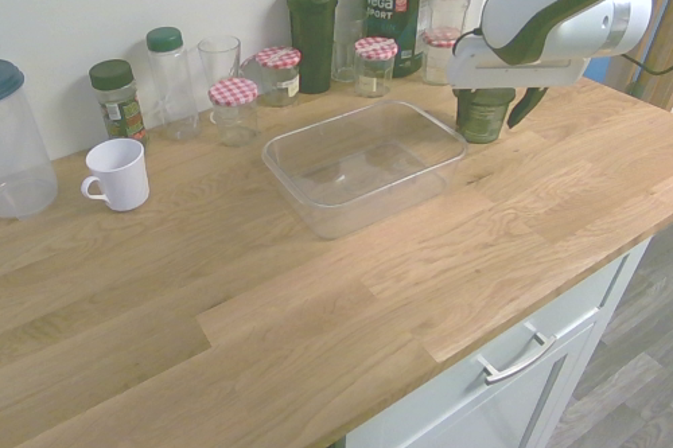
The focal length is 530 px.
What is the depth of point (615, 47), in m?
0.589
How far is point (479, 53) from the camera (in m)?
0.732
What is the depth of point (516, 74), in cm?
76.7
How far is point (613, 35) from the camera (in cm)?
57.4
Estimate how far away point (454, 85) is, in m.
0.776
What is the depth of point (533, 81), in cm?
77.8
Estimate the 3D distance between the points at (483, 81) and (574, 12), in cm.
26.1
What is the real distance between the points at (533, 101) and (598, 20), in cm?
27.0
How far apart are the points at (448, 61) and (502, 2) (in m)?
0.197
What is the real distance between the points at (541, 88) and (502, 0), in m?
0.279
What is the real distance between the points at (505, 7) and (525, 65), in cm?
21.7
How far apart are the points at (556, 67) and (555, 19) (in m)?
0.265
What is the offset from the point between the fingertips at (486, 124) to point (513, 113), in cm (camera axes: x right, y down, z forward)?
4.0, -1.7, -0.9
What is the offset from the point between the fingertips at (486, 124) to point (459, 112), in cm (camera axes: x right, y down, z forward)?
-5.1, -1.8, -1.9
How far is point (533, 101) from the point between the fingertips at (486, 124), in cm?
7.9
